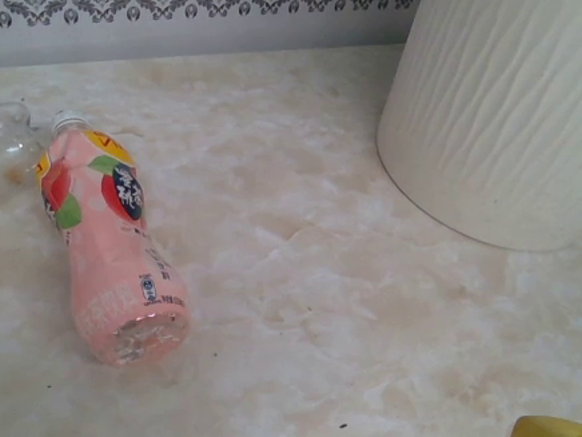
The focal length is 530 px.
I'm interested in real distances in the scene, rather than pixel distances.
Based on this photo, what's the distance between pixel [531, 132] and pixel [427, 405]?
19.8 cm

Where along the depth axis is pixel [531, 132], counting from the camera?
37.7 cm

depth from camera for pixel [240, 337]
34.9 cm

